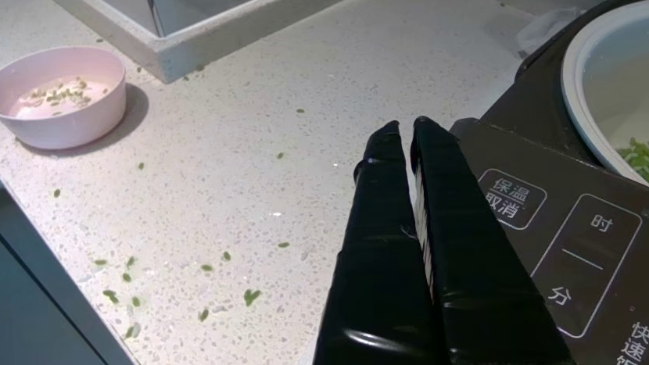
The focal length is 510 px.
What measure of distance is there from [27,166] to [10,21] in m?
0.295

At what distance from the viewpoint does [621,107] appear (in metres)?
0.318

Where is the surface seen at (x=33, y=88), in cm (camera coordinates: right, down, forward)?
(-28.8, -9.4, 52.1)

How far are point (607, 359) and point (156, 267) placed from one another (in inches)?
13.03

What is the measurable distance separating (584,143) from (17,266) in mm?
595

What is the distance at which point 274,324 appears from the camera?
0.346m

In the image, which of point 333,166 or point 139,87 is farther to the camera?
point 139,87

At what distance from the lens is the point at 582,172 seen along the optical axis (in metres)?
0.159

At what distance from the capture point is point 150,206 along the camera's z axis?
1.409 feet

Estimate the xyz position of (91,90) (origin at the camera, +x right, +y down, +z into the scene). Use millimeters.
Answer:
(-235, -94, 527)

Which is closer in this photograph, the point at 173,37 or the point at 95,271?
the point at 95,271

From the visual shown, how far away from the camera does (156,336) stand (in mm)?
350

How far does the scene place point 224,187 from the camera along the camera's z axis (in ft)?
1.440

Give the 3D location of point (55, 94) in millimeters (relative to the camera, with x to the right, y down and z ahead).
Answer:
(-269, -89, 524)

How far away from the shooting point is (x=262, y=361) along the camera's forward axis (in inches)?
13.00

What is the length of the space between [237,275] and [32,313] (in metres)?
0.394

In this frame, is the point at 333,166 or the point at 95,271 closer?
the point at 95,271

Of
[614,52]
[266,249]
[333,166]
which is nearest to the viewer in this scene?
[614,52]

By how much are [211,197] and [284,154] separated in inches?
2.98

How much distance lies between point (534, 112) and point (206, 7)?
42.0 centimetres

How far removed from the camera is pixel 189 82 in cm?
55.1

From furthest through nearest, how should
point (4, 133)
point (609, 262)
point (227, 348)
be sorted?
1. point (4, 133)
2. point (227, 348)
3. point (609, 262)

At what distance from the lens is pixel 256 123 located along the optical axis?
1.629ft
